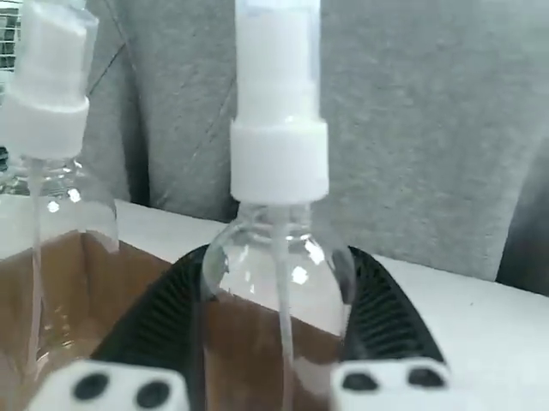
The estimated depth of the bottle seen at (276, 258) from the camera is 11.0 centimeters.
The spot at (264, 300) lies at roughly 11.0 centimeters from the camera.
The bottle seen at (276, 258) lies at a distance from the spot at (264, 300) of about 1.3 centimeters.
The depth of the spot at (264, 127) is 9.8 centimeters.
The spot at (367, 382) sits 7.7 centimeters from the camera.
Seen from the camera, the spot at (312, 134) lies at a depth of 10.2 centimeters.
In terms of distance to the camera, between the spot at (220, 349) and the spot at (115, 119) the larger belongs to the spot at (115, 119).
